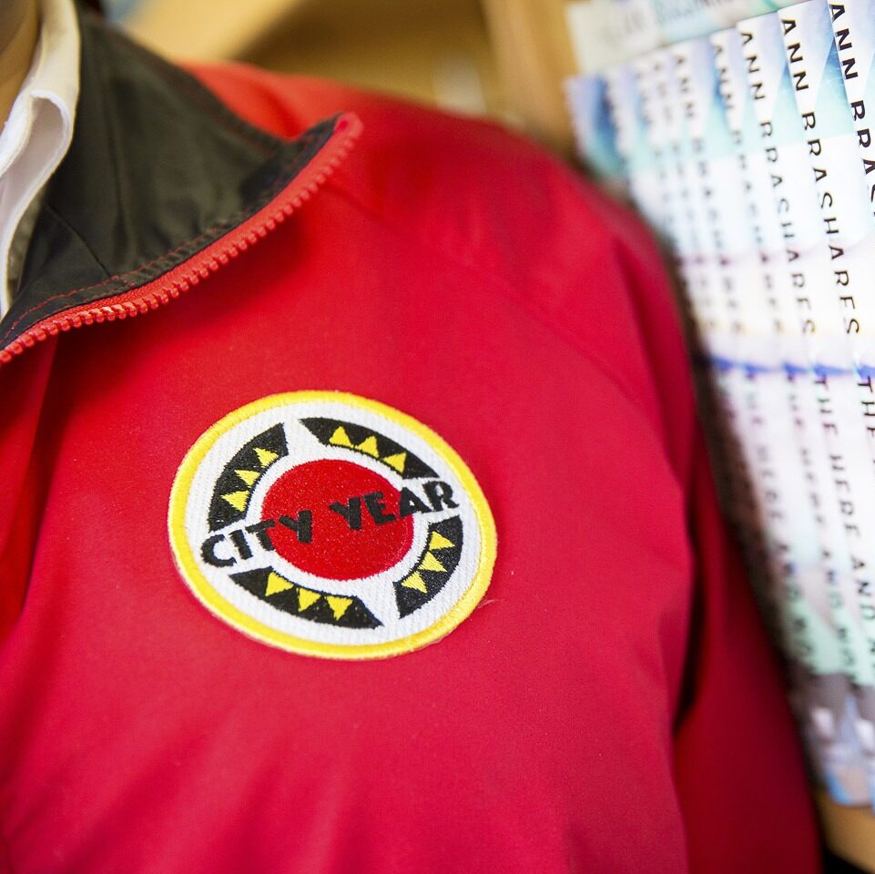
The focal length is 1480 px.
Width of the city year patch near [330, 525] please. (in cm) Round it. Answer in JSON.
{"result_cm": 9}
